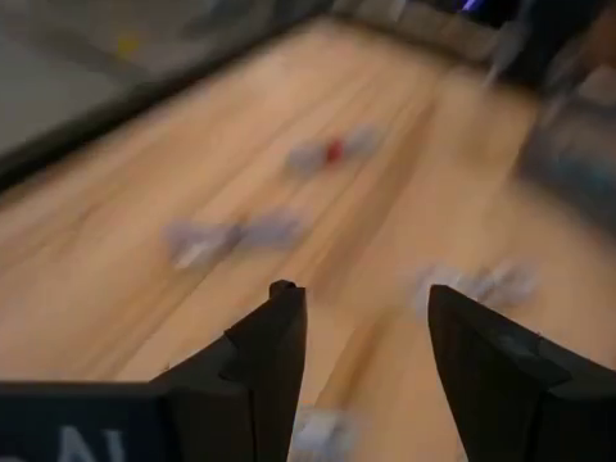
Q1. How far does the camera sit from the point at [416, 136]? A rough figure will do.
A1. 20 inches

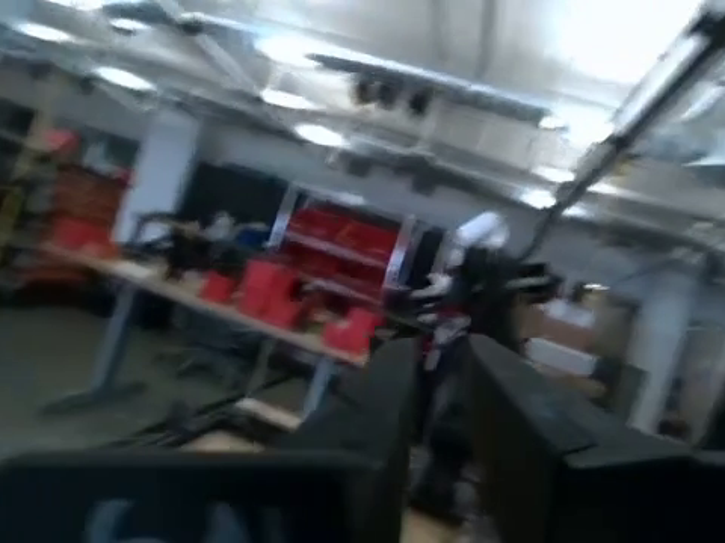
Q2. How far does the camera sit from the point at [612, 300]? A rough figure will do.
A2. 159 inches

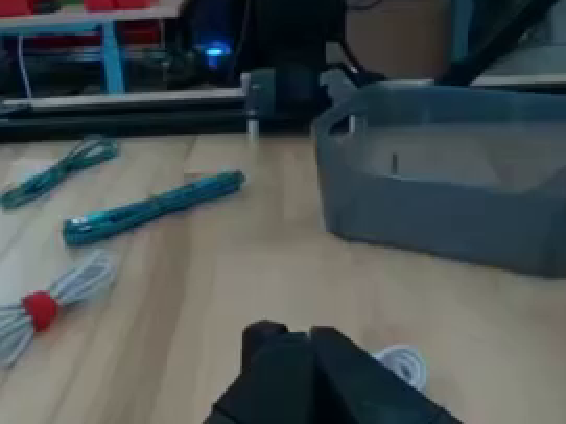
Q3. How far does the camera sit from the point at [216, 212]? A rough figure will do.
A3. 22 inches

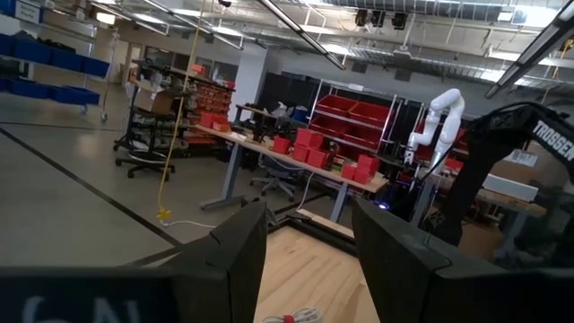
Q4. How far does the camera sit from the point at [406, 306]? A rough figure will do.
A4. 3 inches

